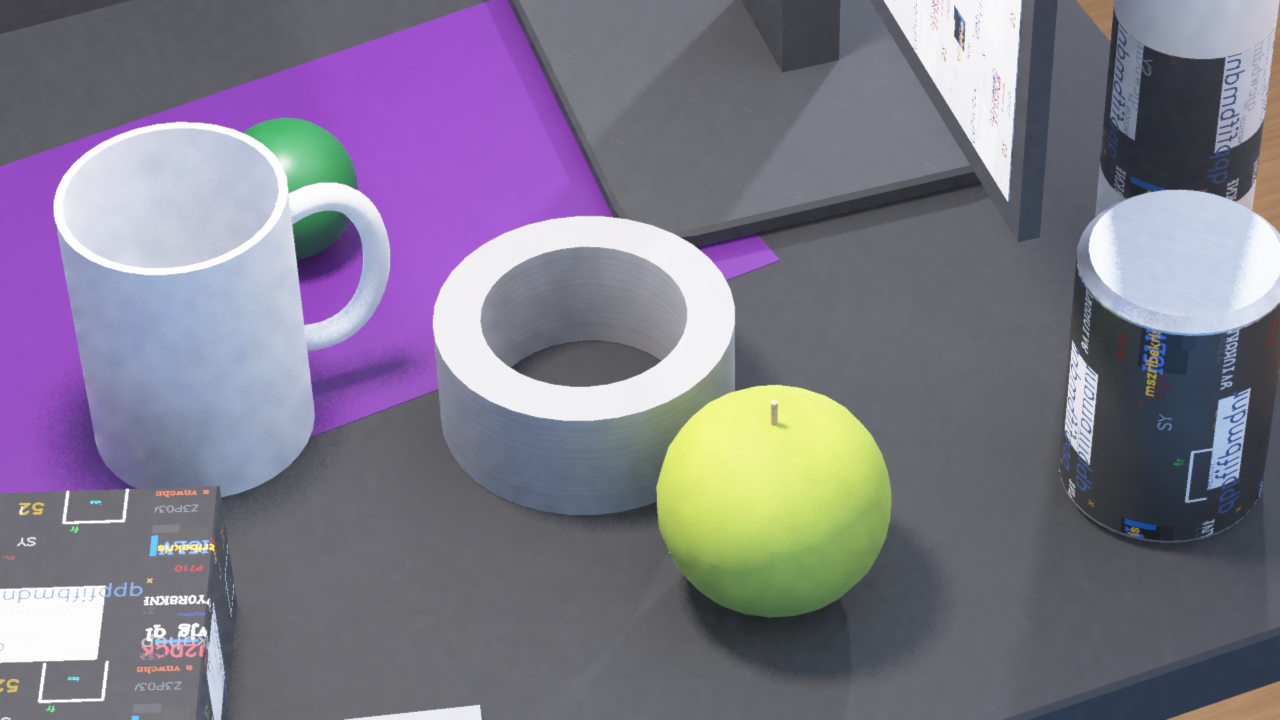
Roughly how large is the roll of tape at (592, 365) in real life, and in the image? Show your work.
True size: about 10.8 cm
Endpoints: (436, 365), (734, 365)
Size in the image = 734 - 436 = 298 px
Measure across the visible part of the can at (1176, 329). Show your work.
True size: about 12.6 cm
Endpoints: (1158, 541), (1188, 190)
Size in the image = sqrt((1188 - 1158)^2 + (541 - 190)^2) = 352 px
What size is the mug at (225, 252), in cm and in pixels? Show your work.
True size: about 13.3 cm
Endpoints: (202, 124), (267, 480)
Size in the image = sqrt((267 - 202)^2 + (480 - 124)^2) = 362 px
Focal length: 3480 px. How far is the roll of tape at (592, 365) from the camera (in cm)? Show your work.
Depth = focal length * true size / size in the image = 3480 * 10.8 / 298 = 126.1 cm
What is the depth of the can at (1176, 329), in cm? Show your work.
Depth = focal length * true size / size in the image = 3480 * 12.6 / 352 = 124.6 cm
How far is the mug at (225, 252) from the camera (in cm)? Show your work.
Depth = focal length * true size / size in the image = 3480 * 13.3 / 362 = 127.9 cm
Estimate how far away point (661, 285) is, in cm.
129.7
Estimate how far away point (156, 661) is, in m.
1.139
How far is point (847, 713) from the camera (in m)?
1.195
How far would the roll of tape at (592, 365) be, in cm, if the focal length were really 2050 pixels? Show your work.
Depth = focal length * true size / size in the image = 2050 * 10.8 / 298 = 74.3 cm
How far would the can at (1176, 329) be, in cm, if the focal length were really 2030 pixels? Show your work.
Depth = focal length * true size / size in the image = 2030 * 12.6 / 352 = 72.7 cm
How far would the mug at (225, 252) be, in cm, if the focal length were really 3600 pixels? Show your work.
Depth = focal length * true size / size in the image = 3600 * 13.3 / 362 = 132.3 cm
